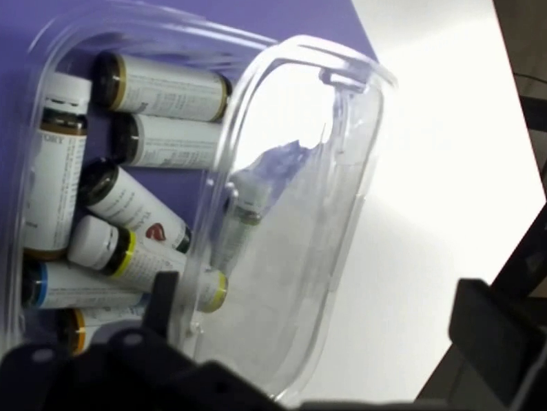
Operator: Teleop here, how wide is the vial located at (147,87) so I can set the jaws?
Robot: Just about 2.3 centimeters.
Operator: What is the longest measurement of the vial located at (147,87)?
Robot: 6.3 centimeters end to end.
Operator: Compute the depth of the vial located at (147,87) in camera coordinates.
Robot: 21.6 centimeters or so.
